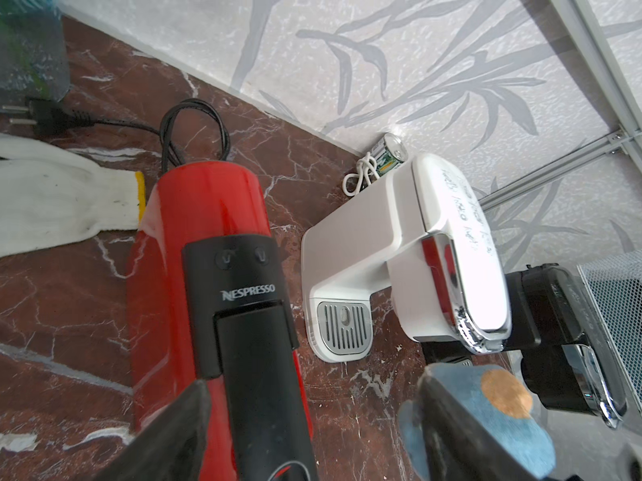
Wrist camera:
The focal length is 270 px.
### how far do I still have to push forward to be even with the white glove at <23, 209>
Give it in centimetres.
Estimated 18.6 cm.

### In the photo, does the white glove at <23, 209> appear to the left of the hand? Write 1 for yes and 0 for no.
1

